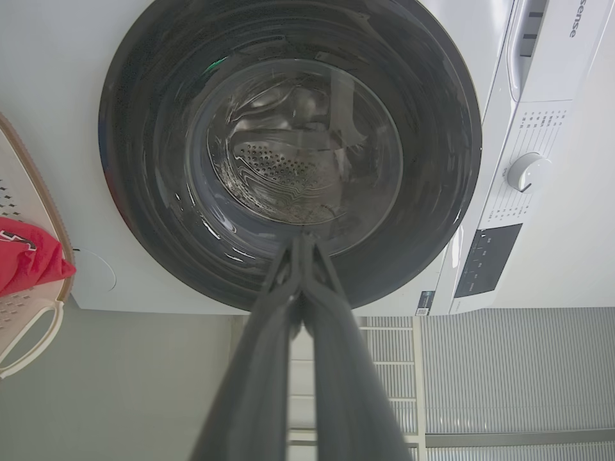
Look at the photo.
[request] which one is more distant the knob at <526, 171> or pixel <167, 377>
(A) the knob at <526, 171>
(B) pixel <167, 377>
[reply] (B) pixel <167, 377>
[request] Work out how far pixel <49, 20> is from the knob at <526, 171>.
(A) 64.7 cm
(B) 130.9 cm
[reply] (A) 64.7 cm
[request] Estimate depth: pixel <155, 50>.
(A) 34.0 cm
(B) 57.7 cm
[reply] (A) 34.0 cm
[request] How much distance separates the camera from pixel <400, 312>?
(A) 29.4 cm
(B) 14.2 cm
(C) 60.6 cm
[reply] (C) 60.6 cm
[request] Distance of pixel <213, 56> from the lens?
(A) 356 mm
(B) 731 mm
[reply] (A) 356 mm
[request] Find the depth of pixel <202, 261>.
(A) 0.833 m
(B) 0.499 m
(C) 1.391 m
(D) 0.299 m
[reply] (B) 0.499 m
